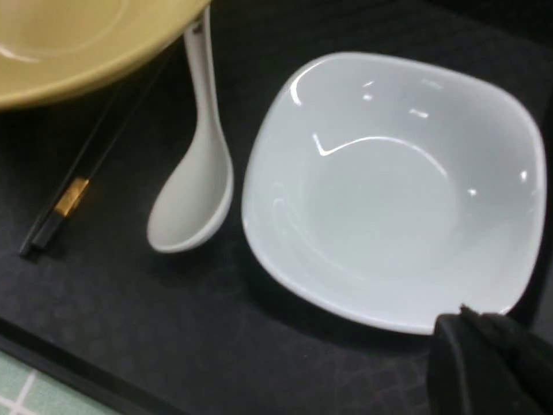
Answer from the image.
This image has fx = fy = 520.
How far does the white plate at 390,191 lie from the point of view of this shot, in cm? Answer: 26.2
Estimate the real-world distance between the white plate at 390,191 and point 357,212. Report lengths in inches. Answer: 0.8
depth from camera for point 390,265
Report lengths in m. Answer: 0.246
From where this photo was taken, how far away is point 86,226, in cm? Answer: 25.7
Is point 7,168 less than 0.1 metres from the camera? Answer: no
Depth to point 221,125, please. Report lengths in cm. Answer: 27.9
